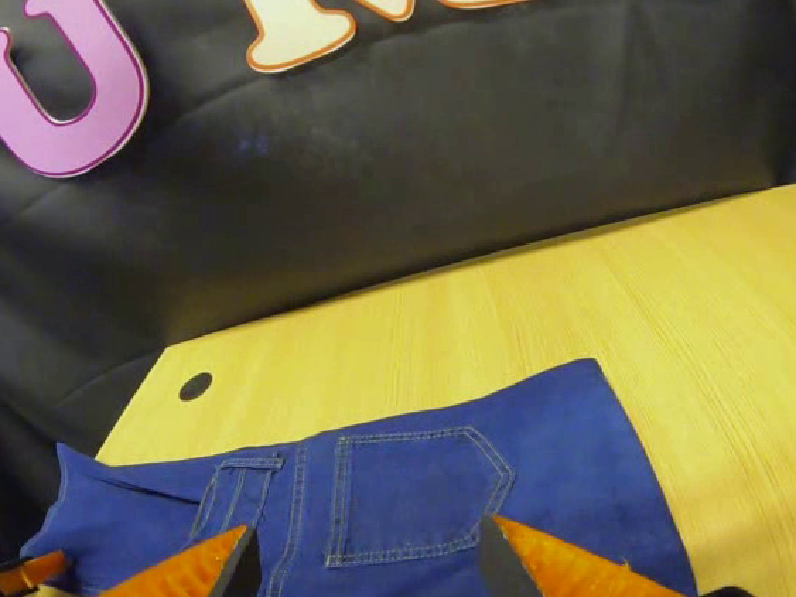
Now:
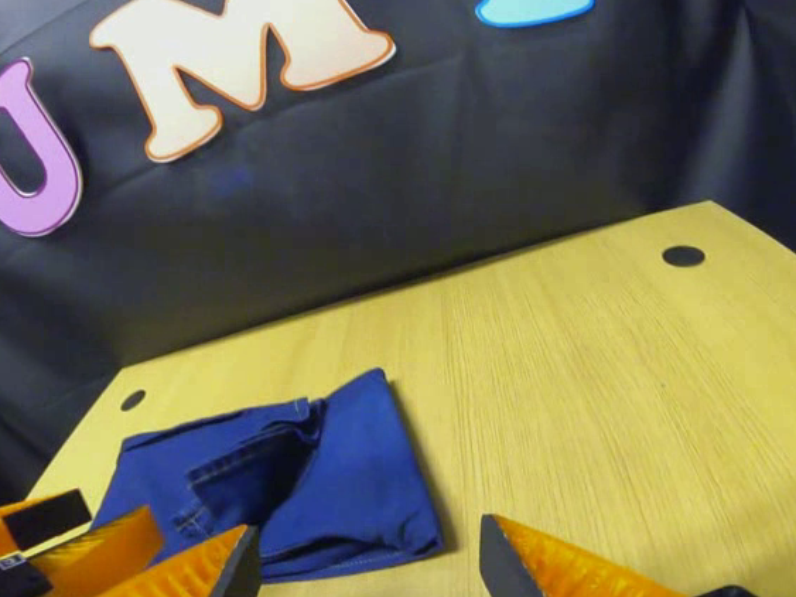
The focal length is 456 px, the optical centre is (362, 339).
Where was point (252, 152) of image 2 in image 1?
[389, 70]
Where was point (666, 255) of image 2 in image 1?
out of view
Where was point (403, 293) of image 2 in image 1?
[554, 252]
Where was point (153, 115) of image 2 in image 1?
[260, 18]
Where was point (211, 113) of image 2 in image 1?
[341, 20]
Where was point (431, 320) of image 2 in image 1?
[610, 281]
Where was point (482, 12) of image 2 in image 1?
out of view
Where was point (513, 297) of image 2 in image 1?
[691, 259]
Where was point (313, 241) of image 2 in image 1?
[453, 184]
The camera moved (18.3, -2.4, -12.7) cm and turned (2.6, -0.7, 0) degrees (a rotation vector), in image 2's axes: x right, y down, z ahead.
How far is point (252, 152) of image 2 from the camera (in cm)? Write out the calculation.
In image 1: (389, 70)
Lens distortion: too large to triangulate
Depth ~ 55.6 cm
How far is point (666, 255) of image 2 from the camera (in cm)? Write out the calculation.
In image 1: out of view, so can't triangulate
Depth ~ 45.5 cm
